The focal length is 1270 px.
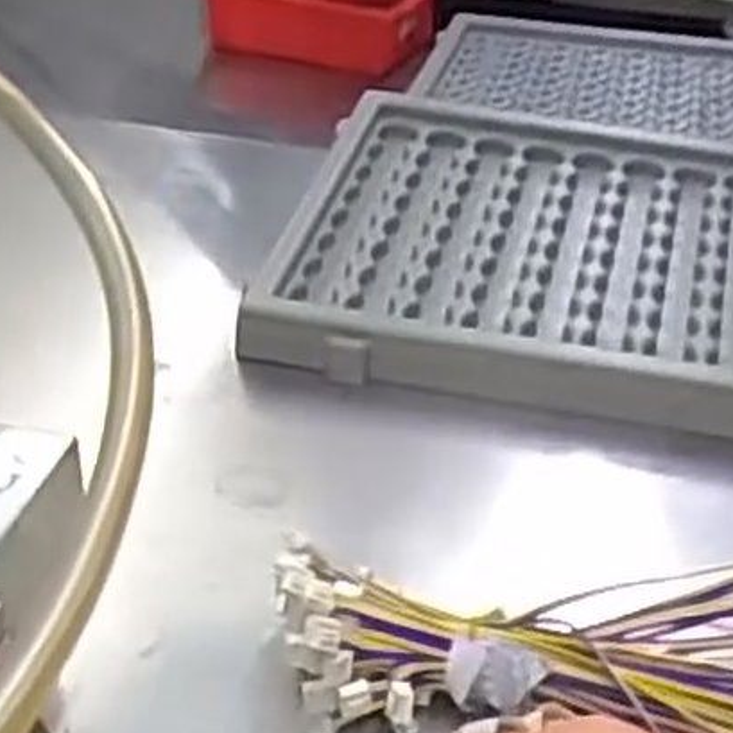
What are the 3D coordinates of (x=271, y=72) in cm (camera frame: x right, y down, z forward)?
(-9.1, -28.4, 123.4)

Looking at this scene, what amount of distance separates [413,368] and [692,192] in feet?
0.92

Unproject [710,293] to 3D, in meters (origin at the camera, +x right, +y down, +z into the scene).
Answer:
(0.216, -0.046, 0.791)

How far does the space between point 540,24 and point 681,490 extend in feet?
2.21

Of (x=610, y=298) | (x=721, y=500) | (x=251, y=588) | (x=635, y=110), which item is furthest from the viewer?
(x=635, y=110)

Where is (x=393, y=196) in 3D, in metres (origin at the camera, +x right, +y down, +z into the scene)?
(0.019, -0.117, 0.873)

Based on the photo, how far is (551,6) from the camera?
4.259ft

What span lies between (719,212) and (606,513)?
0.890 ft

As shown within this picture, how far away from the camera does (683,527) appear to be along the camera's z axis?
696mm

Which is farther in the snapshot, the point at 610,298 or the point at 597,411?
the point at 610,298

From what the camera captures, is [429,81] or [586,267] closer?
[586,267]

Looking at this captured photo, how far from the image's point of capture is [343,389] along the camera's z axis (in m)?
0.76

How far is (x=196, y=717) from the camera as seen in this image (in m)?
0.54

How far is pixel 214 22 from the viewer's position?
1268mm

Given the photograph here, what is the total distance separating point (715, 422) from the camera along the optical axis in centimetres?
70.3

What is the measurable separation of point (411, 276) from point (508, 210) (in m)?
0.11

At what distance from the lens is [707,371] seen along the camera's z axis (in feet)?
2.33

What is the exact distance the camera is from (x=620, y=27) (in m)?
1.22

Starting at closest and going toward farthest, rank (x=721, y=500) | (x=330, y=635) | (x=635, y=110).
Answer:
(x=330, y=635) → (x=721, y=500) → (x=635, y=110)

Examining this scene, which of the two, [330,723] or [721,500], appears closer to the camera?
[330,723]

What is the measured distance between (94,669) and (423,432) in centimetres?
23.6

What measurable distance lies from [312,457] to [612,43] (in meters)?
0.67

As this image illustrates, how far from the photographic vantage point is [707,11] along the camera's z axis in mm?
1263
